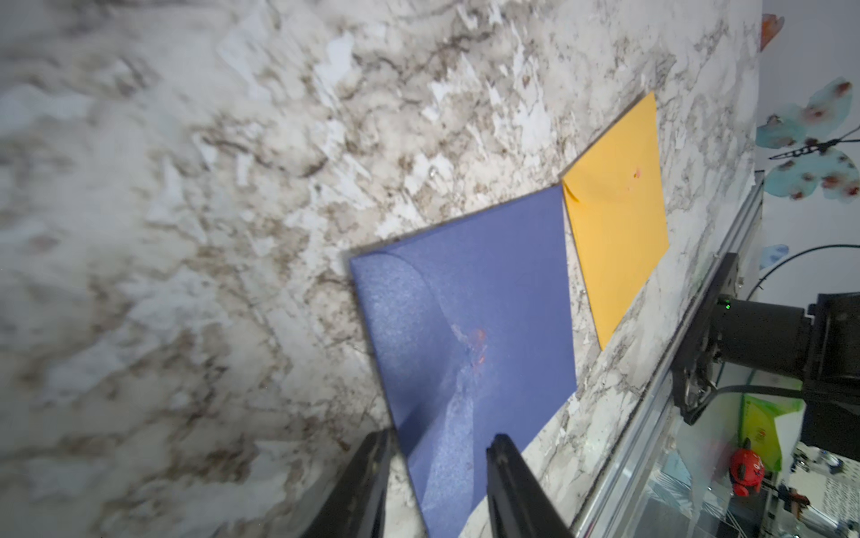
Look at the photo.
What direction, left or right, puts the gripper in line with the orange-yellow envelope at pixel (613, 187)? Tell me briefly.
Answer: Right, that's it.
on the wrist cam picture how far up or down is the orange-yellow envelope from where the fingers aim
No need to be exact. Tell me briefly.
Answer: Nudge it 51 millimetres up.
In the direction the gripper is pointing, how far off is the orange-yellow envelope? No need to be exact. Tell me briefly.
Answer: The orange-yellow envelope: 113 millimetres.
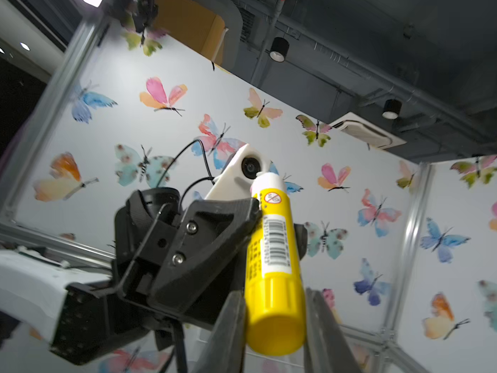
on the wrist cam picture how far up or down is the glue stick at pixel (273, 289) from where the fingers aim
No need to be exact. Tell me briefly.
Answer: Nudge it 15 millimetres up.
